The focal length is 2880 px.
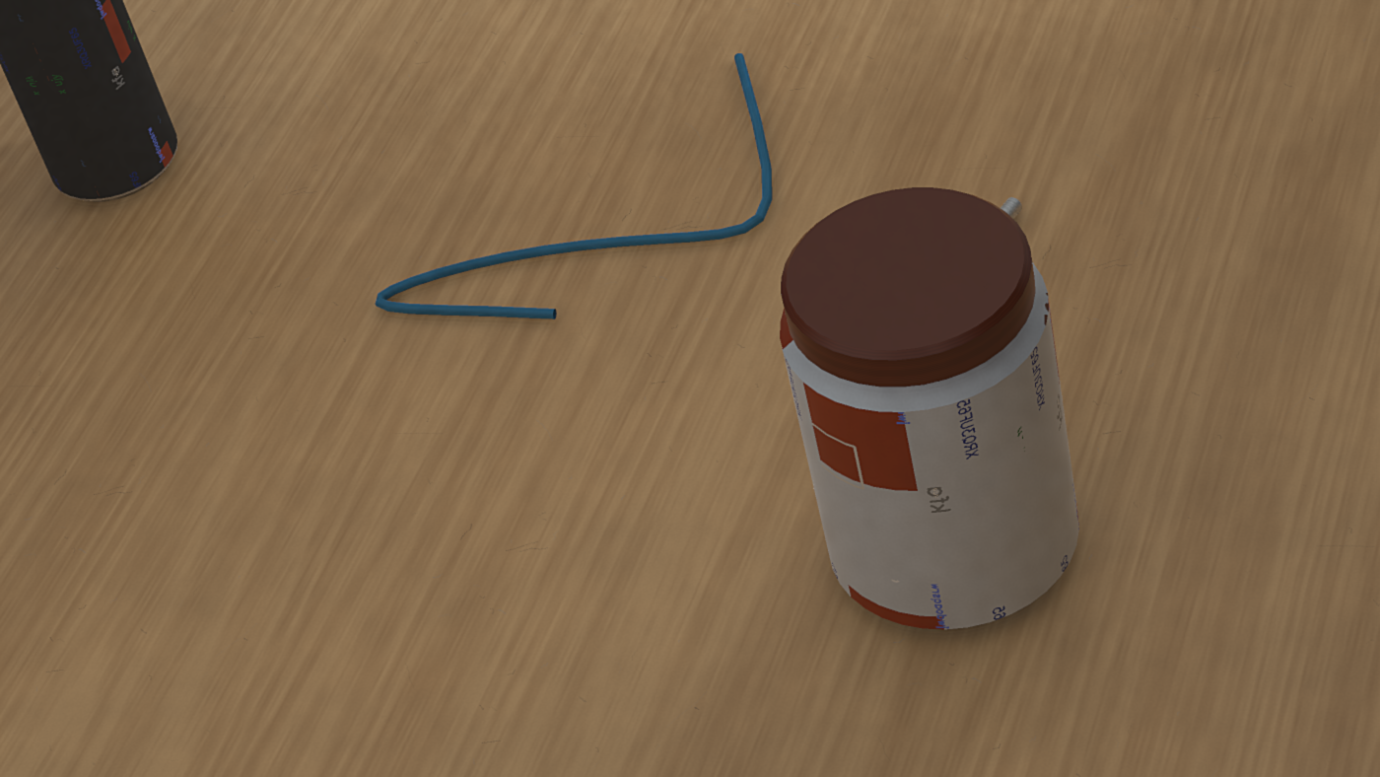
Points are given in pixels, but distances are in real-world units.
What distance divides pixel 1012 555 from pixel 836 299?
0.104 metres

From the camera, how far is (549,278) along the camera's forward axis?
42.09 inches

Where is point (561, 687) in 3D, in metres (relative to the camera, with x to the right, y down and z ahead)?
(-0.041, 0.096, 0.925)

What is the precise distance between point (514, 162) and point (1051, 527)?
1.047 ft

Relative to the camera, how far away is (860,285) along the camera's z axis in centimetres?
85.0

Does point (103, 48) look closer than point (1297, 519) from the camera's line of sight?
No

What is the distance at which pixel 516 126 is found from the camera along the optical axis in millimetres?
1138

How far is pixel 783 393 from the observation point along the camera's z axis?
39.47 inches

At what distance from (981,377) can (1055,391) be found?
0.042 meters

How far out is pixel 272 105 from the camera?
117.9 centimetres

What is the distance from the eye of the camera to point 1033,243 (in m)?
1.034

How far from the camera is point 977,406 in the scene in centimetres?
84.1

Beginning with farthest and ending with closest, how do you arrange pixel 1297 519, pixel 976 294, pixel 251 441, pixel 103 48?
pixel 103 48, pixel 251 441, pixel 1297 519, pixel 976 294

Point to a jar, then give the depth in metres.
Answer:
(931, 406), 0.837 metres

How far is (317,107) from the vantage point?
1.171 m

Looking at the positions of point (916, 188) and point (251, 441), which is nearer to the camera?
point (916, 188)

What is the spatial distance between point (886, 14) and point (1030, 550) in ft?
1.061

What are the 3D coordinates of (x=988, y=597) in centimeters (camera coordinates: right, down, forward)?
(9.3, 6.5, 89.6)
